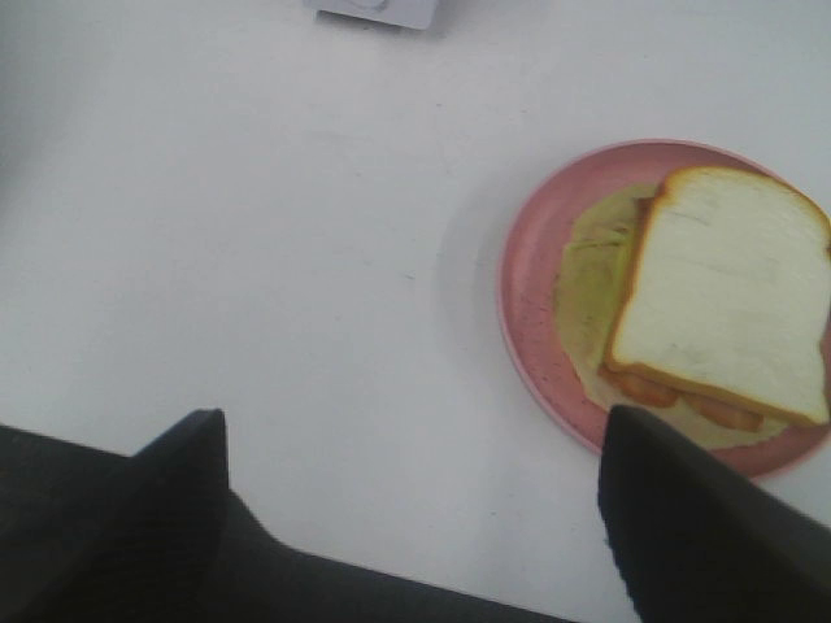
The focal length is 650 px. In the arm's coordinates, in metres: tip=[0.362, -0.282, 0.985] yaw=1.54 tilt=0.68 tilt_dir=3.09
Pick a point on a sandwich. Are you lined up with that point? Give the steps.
Sandwich: pixel (721, 293)
Where the gripper would land if lowered vertically: (394, 482)
Error right in the picture ≈ 0.171 m
Error up in the picture ≈ 0.096 m
Picture right, in the arm's axes = (cos(yaw), sin(yaw)) = (cos(1.54), sin(1.54)) = (0.031, 1.000)
Picture up, in the arm's axes = (-sin(yaw), cos(yaw)) = (-1.000, 0.031)
Move = error right · picture right + error up · picture up = 0.171 · (0.031, 1.000) + 0.096 · (-1.000, 0.031) = (-0.091, 0.174) m
Target = tip + move = (0.362, -0.282) + (-0.091, 0.174) = (0.271, -0.108) m
Distance to move = √((-0.091)² + 0.174²) = 0.196 m
Lined up (within 0.02 m)? 0.196 ≥ 0.02, so no
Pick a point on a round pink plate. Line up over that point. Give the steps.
Round pink plate: pixel (531, 293)
Where the gripper would land if lowered vertically: (394, 482)
Error right in the picture ≈ 0.083 m
Error up in the picture ≈ 0.111 m
Picture right, in the arm's axes = (cos(yaw), sin(yaw)) = (cos(1.54), sin(1.54)) = (0.031, 1.000)
Picture up, in the arm's axes = (-sin(yaw), cos(yaw)) = (-1.000, 0.031)
Move = error right · picture right + error up · picture up = 0.083 · (0.031, 1.000) + 0.111 · (-1.000, 0.031) = (-0.108, 0.086) m
Target = tip + move = (0.362, -0.282) + (-0.108, 0.086) = (0.254, -0.196) m
Distance to move = √((-0.108)² + 0.086²) = 0.138 m
Lined up already (within 0.02 m)? 0.138 ≥ 0.02, so no
